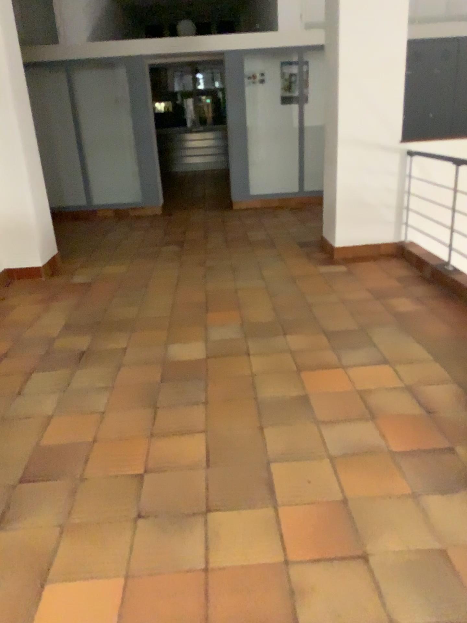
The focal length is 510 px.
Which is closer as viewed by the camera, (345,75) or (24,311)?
(24,311)

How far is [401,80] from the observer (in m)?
4.46

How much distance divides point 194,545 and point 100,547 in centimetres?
32

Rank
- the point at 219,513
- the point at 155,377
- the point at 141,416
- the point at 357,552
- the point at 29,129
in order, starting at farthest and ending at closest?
1. the point at 29,129
2. the point at 155,377
3. the point at 141,416
4. the point at 219,513
5. the point at 357,552

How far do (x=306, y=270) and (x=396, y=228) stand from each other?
1.03 meters

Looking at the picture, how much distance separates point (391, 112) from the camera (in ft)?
14.7

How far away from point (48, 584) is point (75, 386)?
1303 mm

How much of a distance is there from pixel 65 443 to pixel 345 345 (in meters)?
1.67

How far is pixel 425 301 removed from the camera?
12.0 ft

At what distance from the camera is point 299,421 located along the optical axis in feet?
7.74

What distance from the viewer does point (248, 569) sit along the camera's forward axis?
161cm

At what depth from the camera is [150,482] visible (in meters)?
2.01

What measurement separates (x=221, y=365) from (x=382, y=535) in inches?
56.0

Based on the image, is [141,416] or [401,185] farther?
[401,185]

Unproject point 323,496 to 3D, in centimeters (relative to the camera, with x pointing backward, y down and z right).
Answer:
(-188, 71, 34)

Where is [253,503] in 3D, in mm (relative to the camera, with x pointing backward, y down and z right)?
(-1870, 729, 75)

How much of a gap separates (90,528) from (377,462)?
112 cm

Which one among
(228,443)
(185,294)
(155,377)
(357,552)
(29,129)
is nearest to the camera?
(357,552)

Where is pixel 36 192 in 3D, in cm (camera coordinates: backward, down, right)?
(-468, -103, -180)

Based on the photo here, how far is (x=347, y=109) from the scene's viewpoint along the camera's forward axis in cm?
445

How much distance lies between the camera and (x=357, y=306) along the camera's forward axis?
12.0 ft

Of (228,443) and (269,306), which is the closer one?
(228,443)

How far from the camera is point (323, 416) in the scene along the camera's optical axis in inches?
93.8
